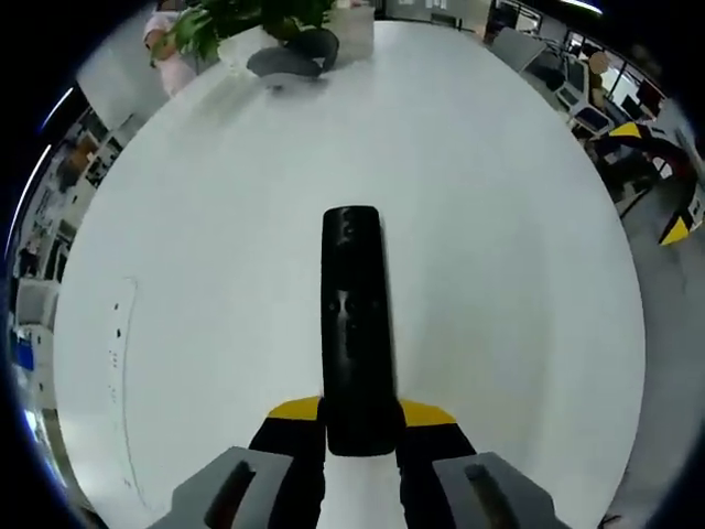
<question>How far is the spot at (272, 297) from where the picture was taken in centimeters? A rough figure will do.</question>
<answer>I'd estimate 15 cm.</answer>
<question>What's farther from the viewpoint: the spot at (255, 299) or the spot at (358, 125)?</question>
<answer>the spot at (358, 125)</answer>
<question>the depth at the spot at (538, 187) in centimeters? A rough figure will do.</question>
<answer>17 cm, roughly.</answer>
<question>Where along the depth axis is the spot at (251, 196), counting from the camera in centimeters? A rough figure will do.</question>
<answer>It's about 18 cm away.</answer>
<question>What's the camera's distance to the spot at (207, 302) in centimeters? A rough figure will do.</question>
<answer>Approximately 15 cm.</answer>
